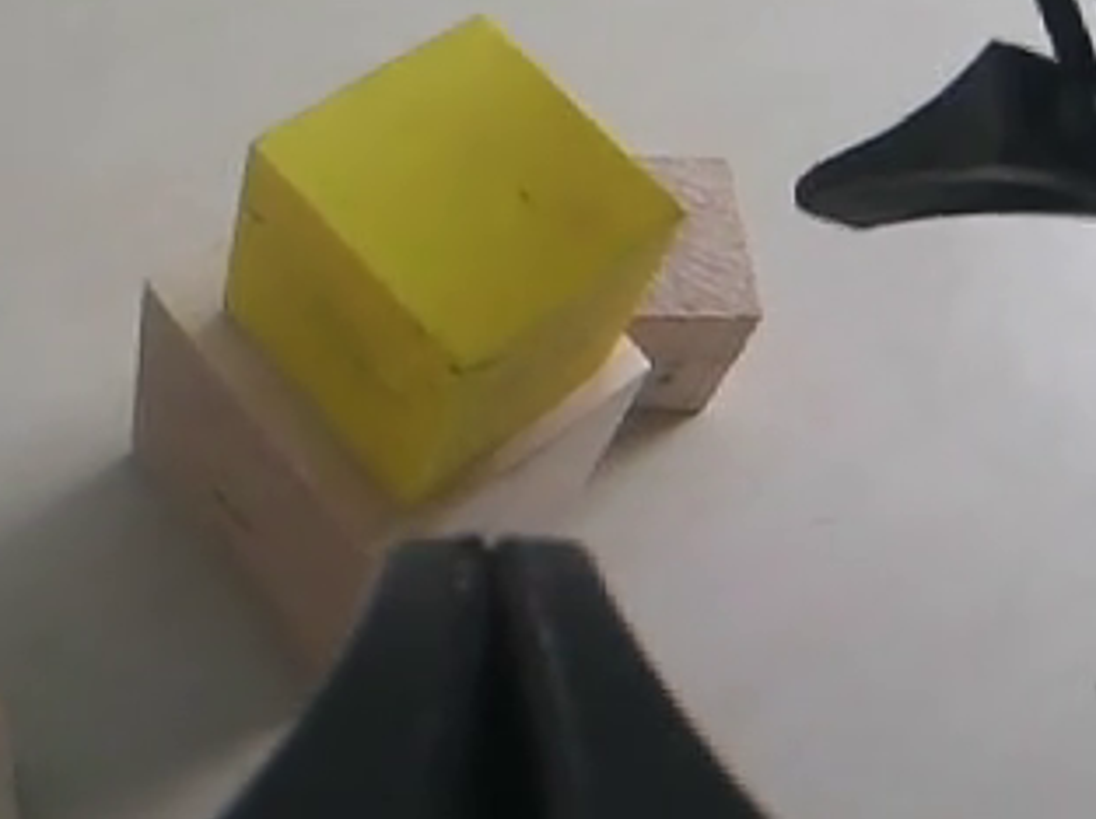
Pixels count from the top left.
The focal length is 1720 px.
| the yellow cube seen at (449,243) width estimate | 8 cm. |
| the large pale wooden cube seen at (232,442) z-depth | 37 cm. |
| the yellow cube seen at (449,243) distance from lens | 31 cm. |
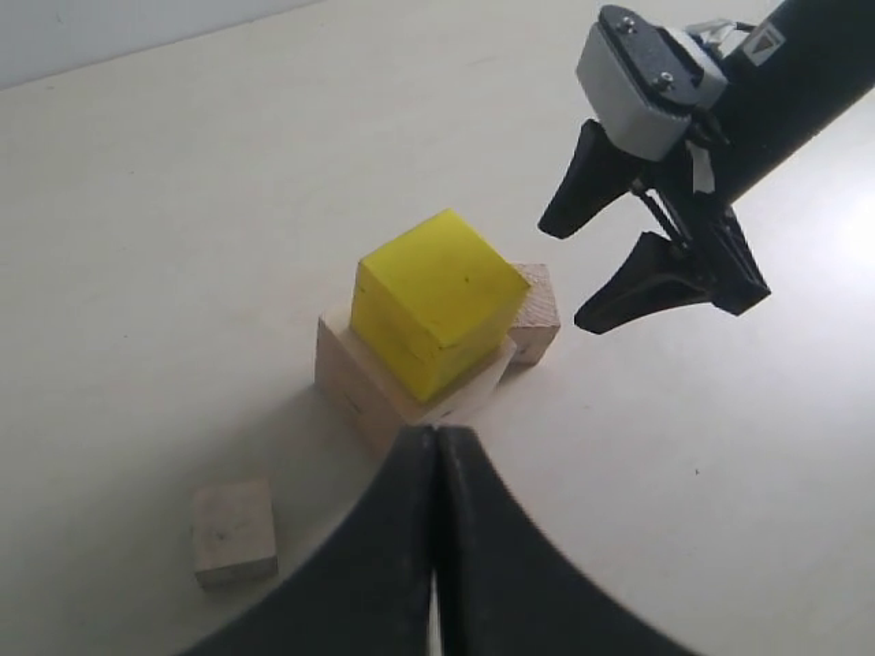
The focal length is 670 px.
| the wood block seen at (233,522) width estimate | 4 cm. |
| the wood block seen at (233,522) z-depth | 34 cm. |
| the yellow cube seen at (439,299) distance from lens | 31 cm. |
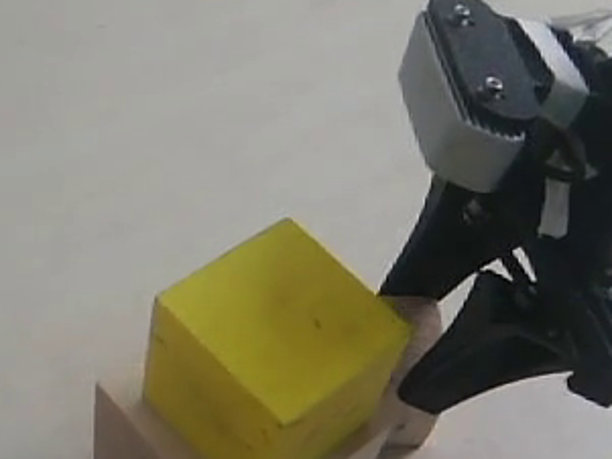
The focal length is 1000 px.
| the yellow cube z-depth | 31 cm. |
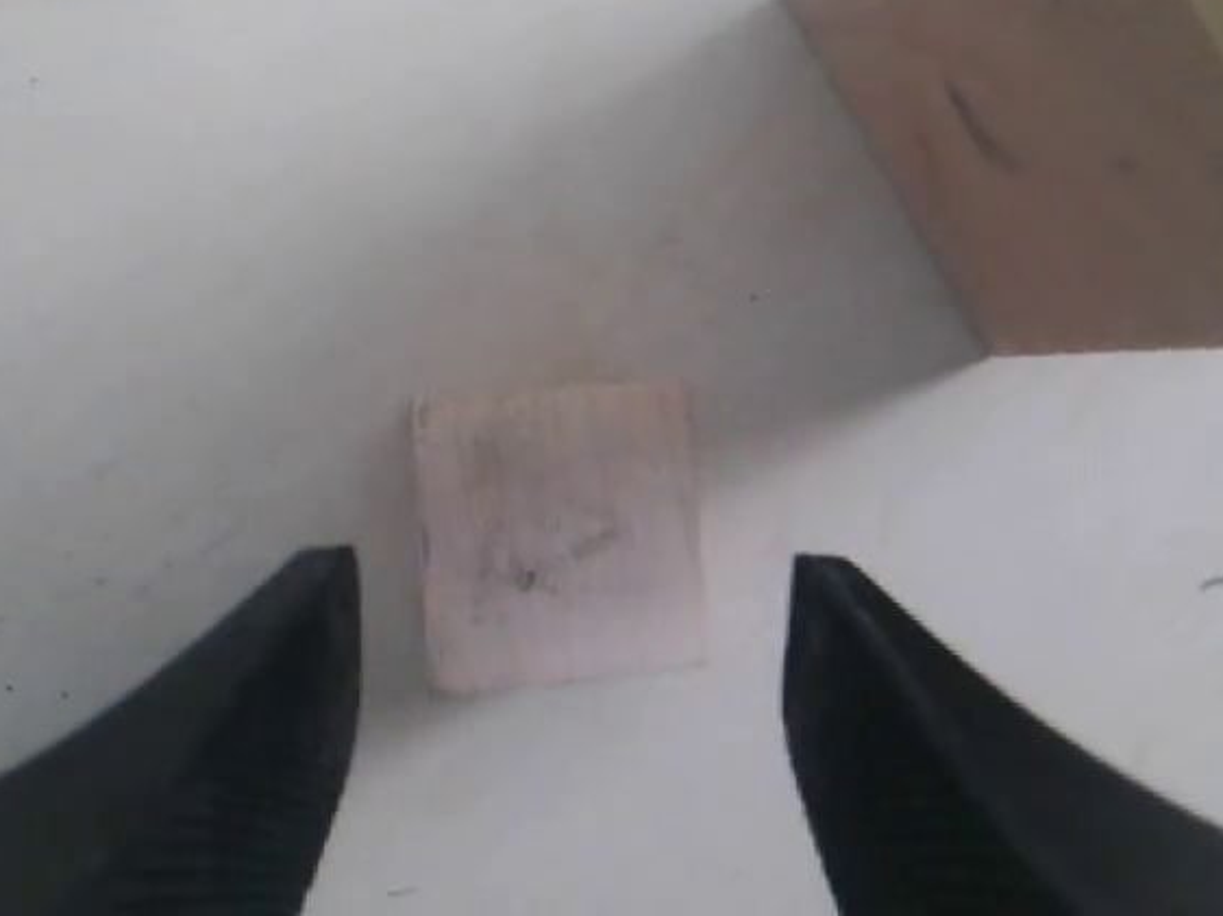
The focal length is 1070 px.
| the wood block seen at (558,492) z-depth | 14 cm. |
